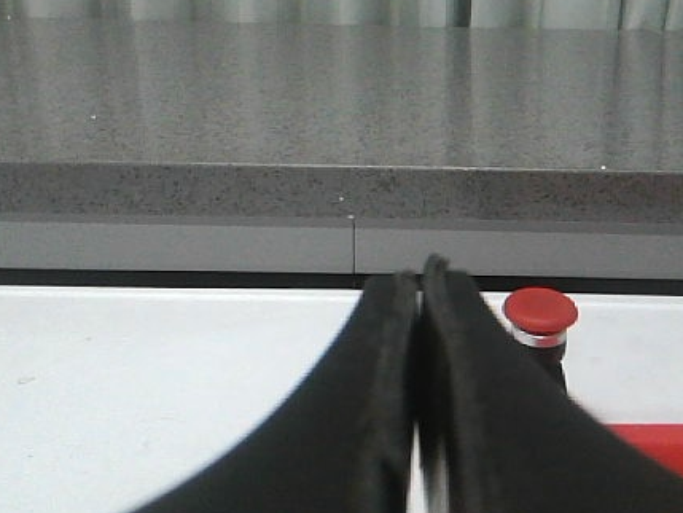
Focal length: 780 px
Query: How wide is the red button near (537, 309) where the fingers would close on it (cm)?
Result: Approximately 4 cm.
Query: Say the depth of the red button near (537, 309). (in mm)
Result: Approximately 402 mm.
